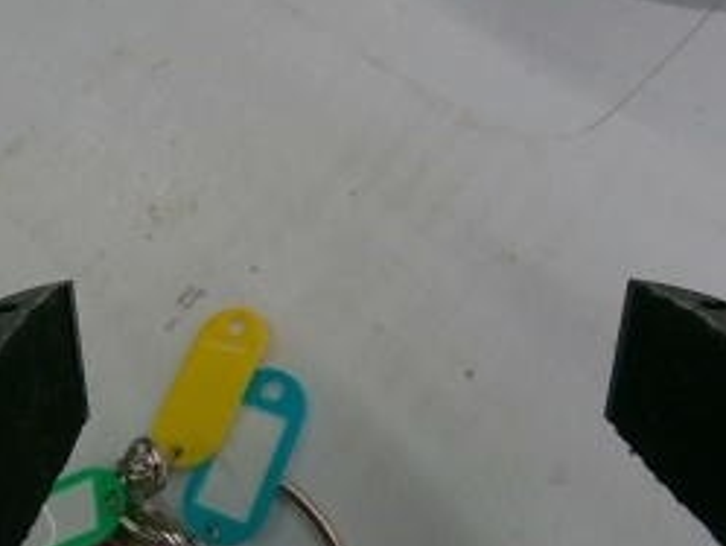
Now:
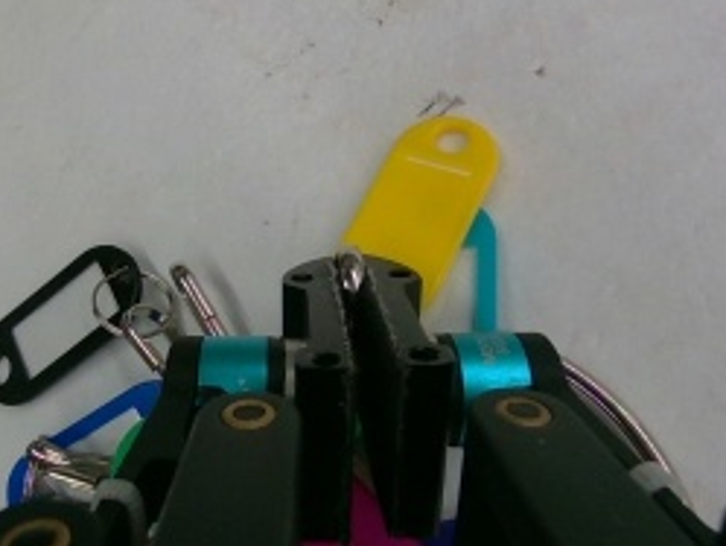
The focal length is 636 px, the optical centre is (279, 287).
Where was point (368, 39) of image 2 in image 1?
[141, 250]
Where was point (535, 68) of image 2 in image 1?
[250, 267]
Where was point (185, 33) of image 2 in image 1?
[11, 249]
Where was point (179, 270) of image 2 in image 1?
hidden
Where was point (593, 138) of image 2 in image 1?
[287, 314]
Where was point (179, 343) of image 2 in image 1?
out of view
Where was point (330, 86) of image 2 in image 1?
[116, 285]
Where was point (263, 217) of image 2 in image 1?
hidden
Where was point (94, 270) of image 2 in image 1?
out of view
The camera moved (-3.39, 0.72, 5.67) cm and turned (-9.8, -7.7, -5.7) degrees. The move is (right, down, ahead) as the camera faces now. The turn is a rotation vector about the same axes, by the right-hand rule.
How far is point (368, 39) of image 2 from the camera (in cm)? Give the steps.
In image 1: (141, 250)
Lens distortion: small
Without the rotation = (141, 250) rotated by (9.8, 7.7, 5.7) degrees = (236, 131)
Parallax in x = 236 - 368 = -132 px
Pixels from centre = 236 - 279 = -43 px
Depth = (focal length * move right - pixels from centre * move ahead) / parallax = (636 * (-3.39) - (-43) * 5.67) / (-132) = (-2156.04 - (-243.81)) / (-132) = -1912.23 / (-132) = 14.5 cm
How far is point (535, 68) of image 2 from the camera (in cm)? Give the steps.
In image 1: (250, 267)
Lens distortion: small
Without the rotation = (250, 267) rotated by (9.8, 7.7, 5.7) degrees = (344, 158)
Parallax in x = 344 - 535 = -191 px
Pixels from centre = 344 - 279 = 65 px
Depth = (focal length * move right - pixels from centre * move ahead) / parallax = (636 * (-3.39) - 65 * 5.67) / (-191) = (-2156.04 - 368.55) / (-191) = -2524.59 / (-191) = 13.2 cm
